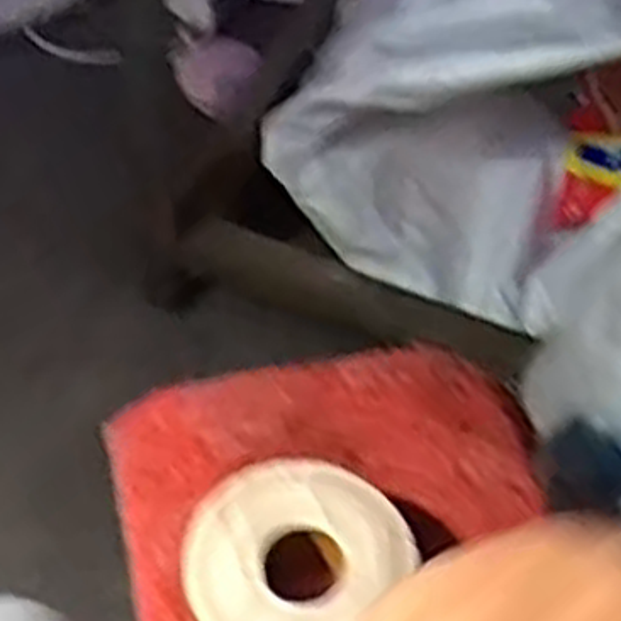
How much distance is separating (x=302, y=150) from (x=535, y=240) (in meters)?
0.25

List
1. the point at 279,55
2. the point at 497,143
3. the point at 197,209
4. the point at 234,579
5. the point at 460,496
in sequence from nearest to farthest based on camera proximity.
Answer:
the point at 234,579 < the point at 460,496 < the point at 197,209 < the point at 497,143 < the point at 279,55

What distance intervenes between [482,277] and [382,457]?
53.1cm

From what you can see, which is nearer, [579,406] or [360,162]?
[579,406]

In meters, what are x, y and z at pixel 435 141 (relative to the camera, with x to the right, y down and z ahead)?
(0.116, -0.156, 1.105)

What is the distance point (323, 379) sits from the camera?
1.929 ft

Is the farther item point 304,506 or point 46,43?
point 46,43

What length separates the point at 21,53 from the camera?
3.987 ft

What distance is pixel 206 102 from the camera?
119.0 centimetres

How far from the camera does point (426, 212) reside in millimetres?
1083

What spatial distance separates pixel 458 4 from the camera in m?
1.02

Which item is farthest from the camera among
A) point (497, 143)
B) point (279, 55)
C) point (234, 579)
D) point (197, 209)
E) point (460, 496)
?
point (279, 55)

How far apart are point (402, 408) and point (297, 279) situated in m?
0.43

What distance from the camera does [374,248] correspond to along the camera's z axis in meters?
1.06

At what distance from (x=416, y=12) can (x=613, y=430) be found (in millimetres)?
487

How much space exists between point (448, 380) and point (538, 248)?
539mm

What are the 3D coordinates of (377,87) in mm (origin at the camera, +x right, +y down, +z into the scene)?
(51, -170, 915)

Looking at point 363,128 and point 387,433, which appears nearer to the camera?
point 387,433

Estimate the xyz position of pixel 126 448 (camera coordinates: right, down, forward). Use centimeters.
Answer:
(-8.9, 6.7, 56.7)

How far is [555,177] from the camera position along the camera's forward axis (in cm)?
112.9

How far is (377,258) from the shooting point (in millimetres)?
1060

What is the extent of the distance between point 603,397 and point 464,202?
0.43 m

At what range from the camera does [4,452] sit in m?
0.94
